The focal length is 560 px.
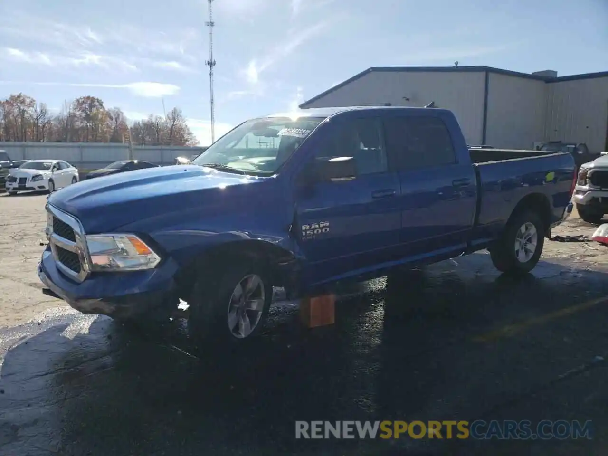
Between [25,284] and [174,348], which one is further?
[25,284]

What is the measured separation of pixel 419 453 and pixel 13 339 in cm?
350

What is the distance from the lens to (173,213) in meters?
3.85

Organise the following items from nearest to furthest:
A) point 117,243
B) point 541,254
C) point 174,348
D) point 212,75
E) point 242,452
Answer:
point 242,452, point 117,243, point 174,348, point 541,254, point 212,75

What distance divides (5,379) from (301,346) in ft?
7.18

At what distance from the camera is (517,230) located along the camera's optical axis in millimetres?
6820

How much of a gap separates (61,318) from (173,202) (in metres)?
2.22

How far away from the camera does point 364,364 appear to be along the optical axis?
4.25 metres

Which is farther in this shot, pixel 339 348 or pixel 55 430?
pixel 339 348

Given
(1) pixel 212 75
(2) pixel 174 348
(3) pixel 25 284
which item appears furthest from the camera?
(1) pixel 212 75

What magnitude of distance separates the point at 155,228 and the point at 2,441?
151 centimetres

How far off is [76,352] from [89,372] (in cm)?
47

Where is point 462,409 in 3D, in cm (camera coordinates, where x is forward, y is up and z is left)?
(353, -115, -100)

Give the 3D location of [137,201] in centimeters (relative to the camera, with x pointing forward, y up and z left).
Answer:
(386, 18, 115)

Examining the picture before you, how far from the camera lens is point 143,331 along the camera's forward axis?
193 inches

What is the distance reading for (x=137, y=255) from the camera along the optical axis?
372 centimetres

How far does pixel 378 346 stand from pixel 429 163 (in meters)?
2.02

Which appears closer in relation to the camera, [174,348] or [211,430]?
[211,430]

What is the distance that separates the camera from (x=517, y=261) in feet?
22.8

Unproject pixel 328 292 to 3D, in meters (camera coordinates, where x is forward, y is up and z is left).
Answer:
(5.25, -0.60, -0.23)

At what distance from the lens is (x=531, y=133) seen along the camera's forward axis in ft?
110

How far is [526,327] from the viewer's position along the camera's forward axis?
5.13 metres

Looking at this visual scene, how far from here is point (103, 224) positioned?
372 centimetres
